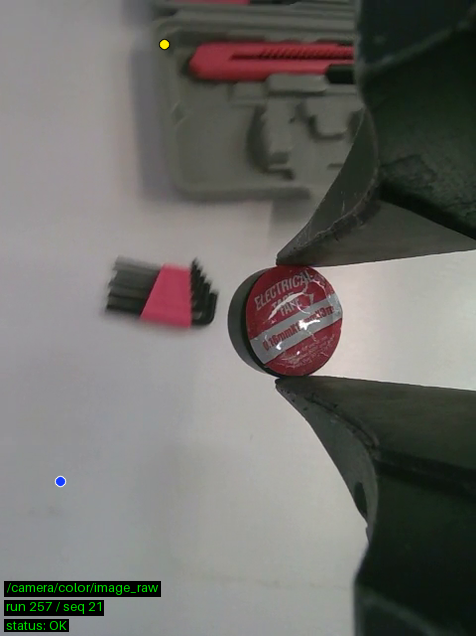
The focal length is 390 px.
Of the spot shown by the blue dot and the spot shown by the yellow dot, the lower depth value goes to the spot shown by the blue dot.
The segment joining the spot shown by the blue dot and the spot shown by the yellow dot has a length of 10.4 in.
